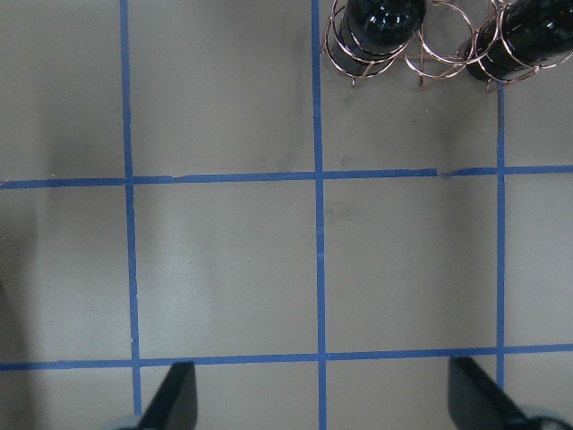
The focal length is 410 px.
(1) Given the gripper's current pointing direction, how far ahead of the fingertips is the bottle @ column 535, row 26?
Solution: 237 mm
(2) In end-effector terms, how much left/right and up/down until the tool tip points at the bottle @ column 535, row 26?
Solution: right by 215 mm, then up by 211 mm
